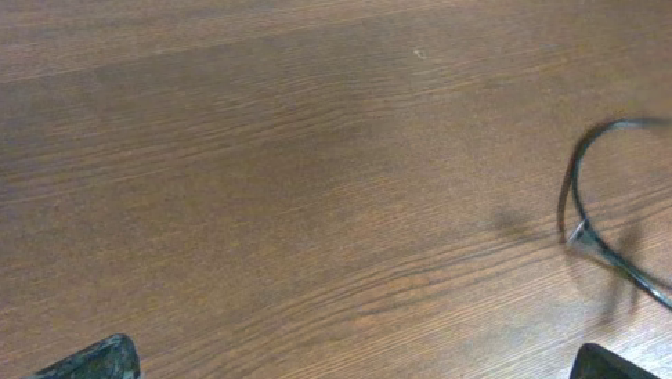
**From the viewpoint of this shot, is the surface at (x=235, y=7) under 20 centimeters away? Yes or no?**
No

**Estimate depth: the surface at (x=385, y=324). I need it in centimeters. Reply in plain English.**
About 34.5 centimeters.

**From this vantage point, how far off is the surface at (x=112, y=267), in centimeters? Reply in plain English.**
33.3 centimeters from the camera.

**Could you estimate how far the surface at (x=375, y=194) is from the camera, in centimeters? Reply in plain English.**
It's 38.2 centimeters away.

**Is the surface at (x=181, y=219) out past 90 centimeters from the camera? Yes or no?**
No

